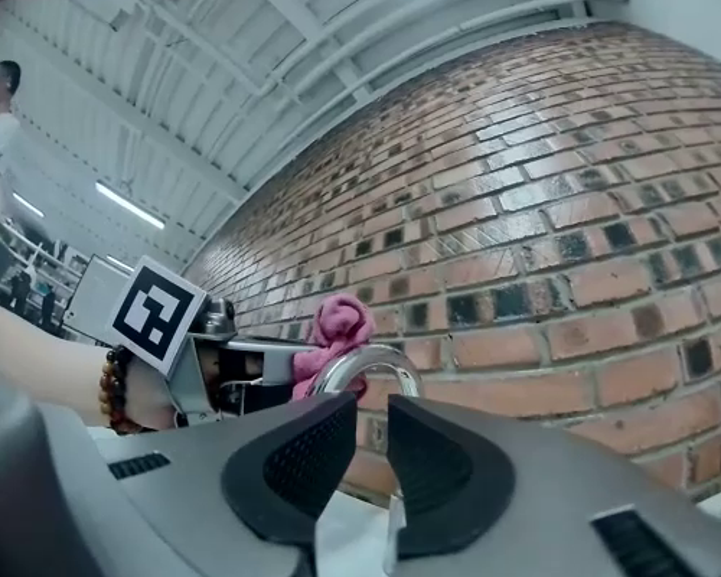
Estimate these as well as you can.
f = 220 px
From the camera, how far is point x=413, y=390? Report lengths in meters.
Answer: 0.207 meters
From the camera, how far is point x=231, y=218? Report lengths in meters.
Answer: 1.941 meters
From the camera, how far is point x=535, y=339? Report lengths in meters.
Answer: 0.221 meters
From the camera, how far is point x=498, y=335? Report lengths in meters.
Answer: 0.253 meters
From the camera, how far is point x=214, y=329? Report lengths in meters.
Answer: 0.151 meters
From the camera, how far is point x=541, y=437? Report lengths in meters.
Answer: 0.051 meters
